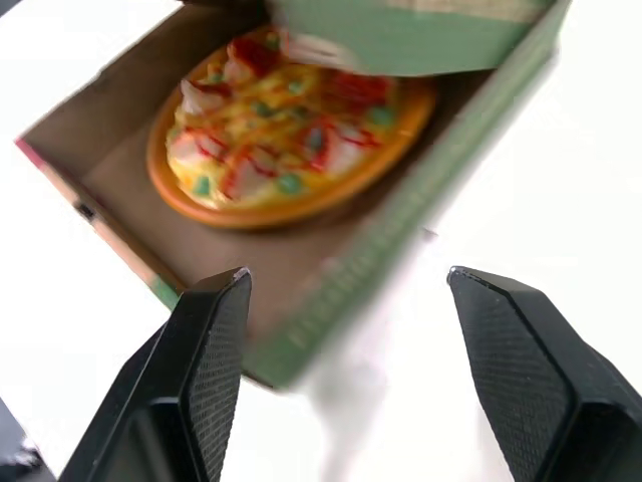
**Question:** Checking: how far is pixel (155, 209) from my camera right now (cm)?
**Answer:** Approximately 22.8 cm.

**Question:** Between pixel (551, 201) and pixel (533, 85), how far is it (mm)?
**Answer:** Around 75 mm.

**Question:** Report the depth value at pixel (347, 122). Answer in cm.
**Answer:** 19.2 cm.

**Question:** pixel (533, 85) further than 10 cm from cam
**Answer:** yes

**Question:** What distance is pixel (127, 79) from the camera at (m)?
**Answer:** Looks like 0.251 m.

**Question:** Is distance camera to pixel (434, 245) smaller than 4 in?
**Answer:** no

